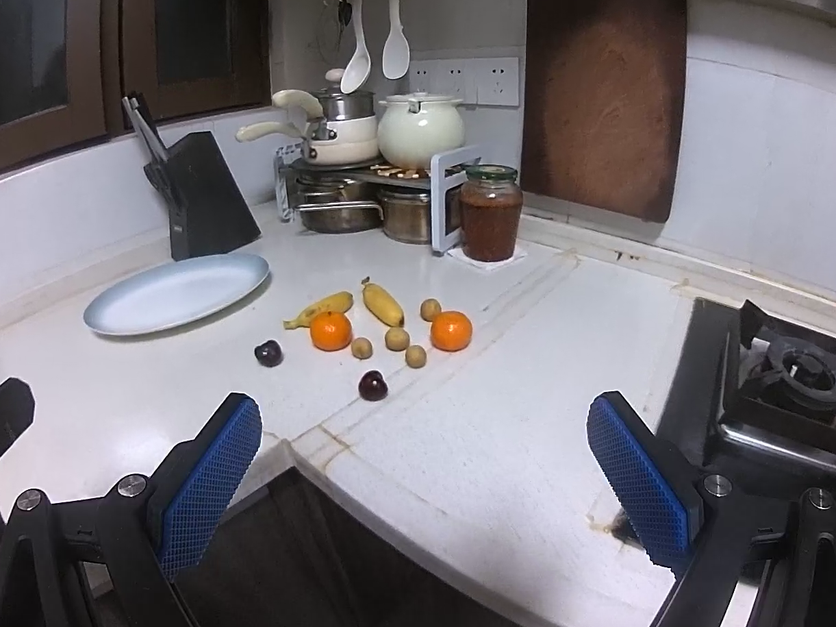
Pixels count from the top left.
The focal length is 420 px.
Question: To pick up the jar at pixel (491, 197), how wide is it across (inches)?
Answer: 3.6 inches

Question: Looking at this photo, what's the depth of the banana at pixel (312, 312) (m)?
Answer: 0.500 meters

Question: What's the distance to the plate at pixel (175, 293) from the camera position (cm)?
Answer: 58.6 centimeters

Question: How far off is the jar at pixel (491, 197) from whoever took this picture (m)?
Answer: 0.633 meters

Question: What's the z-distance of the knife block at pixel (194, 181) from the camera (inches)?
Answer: 25.4 inches

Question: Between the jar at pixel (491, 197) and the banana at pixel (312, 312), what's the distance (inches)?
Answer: 12.5 inches

